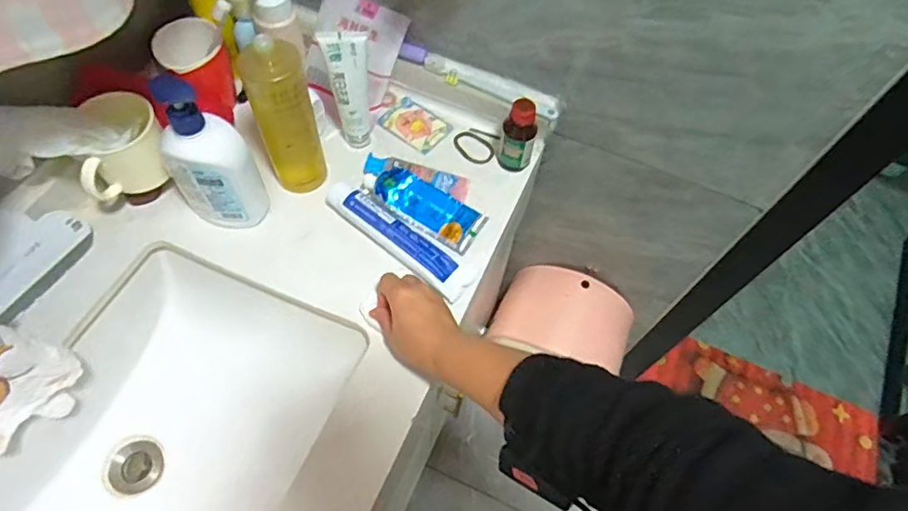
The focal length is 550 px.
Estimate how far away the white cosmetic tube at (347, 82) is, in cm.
66.2
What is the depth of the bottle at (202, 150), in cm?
59.1
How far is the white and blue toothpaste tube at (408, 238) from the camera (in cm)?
64.7
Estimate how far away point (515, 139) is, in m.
0.666
